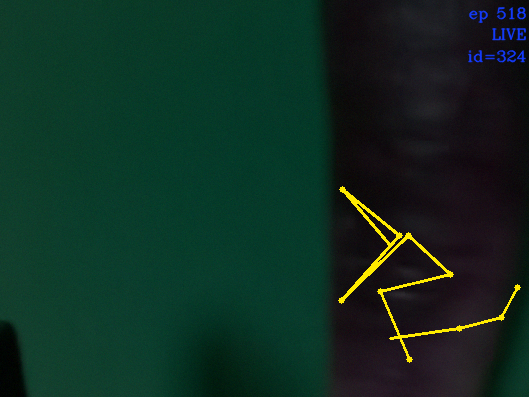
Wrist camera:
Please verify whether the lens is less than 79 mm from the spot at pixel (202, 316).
no

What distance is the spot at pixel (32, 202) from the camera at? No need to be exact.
182 mm

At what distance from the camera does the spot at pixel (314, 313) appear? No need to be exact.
177 mm

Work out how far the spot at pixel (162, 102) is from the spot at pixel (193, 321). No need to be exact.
47 mm

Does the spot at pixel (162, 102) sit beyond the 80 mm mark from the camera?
yes

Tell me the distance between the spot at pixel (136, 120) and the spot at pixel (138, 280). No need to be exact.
34 mm

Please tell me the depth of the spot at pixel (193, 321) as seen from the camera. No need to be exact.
179 mm

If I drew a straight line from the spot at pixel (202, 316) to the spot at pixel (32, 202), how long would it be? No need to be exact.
43 mm

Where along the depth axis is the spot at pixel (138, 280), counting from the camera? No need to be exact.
180 mm

